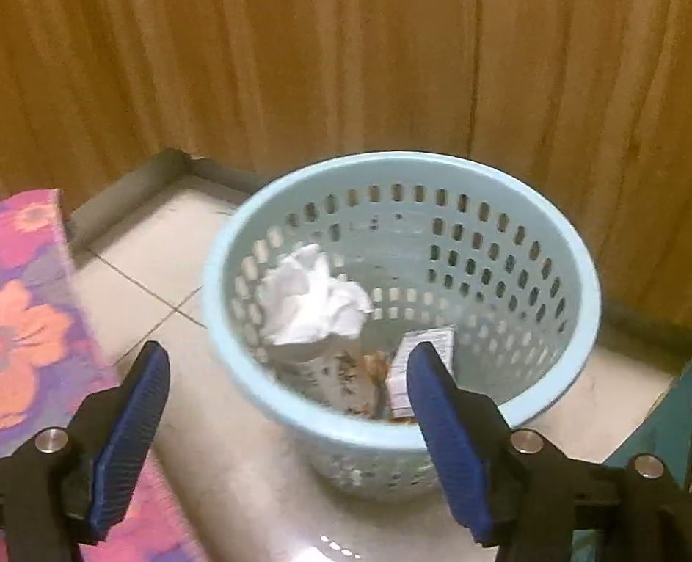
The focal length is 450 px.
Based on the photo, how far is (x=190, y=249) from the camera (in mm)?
711

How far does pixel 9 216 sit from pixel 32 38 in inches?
12.99

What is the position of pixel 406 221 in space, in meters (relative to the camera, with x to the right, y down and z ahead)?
(0.058, -0.056, 0.425)

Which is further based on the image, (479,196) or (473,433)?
(479,196)

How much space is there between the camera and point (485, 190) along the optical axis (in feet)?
1.223

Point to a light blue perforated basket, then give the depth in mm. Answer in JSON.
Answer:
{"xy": [536, 235], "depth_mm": 342}

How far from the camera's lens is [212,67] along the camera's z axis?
55.4cm

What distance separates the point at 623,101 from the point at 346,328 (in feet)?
1.010

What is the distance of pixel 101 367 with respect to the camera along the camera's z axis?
21.2cm

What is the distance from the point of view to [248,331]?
31.3 cm

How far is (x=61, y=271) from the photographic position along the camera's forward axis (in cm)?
25.7

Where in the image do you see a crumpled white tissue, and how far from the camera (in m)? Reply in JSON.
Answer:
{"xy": [309, 298], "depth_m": 0.358}

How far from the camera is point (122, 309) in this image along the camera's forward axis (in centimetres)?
62.3

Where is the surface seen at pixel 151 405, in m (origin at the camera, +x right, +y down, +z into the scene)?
(-0.046, 0.031, 0.098)

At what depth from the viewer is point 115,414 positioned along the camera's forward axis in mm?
82

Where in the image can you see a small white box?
[400,379]

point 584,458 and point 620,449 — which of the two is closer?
point 620,449

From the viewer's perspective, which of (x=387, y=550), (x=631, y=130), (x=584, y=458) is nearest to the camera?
(x=631, y=130)

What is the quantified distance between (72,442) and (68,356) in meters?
0.172

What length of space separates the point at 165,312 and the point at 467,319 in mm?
416
